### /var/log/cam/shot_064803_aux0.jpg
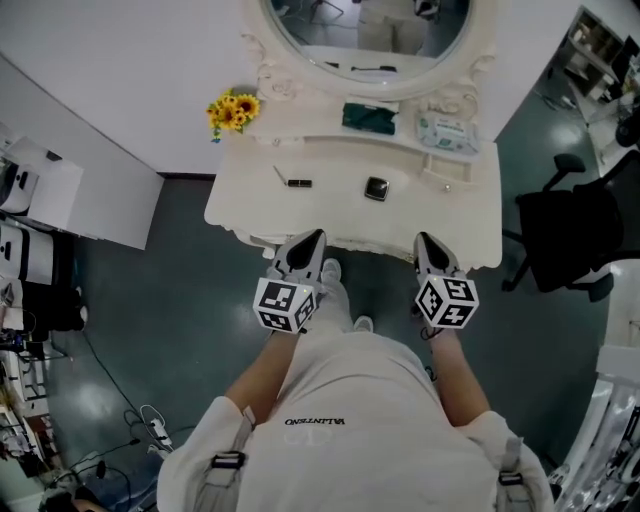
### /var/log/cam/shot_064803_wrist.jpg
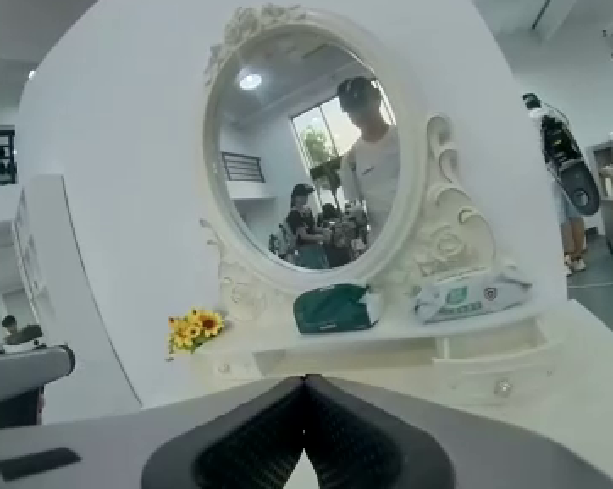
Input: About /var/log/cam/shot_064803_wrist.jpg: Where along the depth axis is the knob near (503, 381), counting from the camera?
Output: about 9.6 inches
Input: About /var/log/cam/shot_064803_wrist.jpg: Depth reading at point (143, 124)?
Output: about 29.4 inches
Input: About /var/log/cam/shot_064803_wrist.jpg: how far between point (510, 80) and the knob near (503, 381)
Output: about 20.3 inches
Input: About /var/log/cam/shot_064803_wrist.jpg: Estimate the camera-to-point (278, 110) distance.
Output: about 22.4 inches
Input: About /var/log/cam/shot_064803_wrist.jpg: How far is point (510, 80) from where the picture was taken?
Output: about 14.3 inches
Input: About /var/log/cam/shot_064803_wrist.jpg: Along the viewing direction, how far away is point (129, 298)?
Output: about 39.5 inches
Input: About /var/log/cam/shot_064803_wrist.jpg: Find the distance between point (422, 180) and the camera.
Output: about 16.7 inches
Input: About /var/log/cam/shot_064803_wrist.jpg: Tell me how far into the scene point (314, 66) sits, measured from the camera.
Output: about 19.9 inches
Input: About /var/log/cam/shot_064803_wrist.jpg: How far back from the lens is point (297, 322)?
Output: about 19.2 inches
